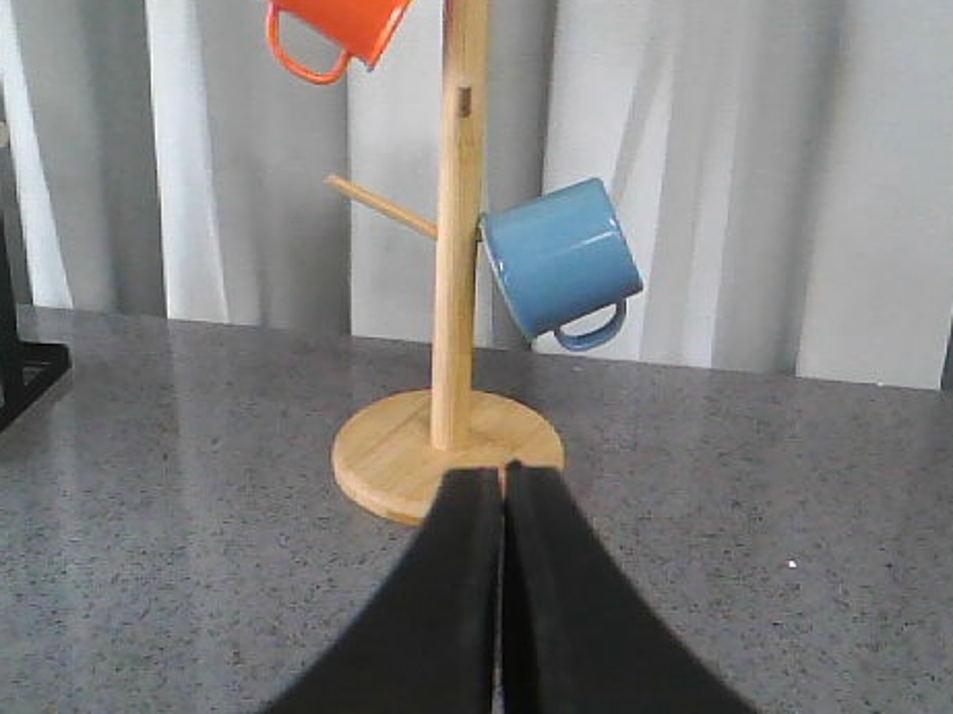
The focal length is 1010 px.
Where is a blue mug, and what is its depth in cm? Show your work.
Pixel: (557, 251)
Edges: (502, 295), (627, 246)
Size in the image = sqrt((627 - 502)^2 + (295 - 246)^2) = 134 px
True size ≈ 6.8 cm
Distance = focal length * true size / size in the image = 1010 * 6.8 / 134 = 51.3 cm
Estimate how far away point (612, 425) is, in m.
0.63
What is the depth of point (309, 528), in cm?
51.9
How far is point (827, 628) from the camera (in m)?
0.47
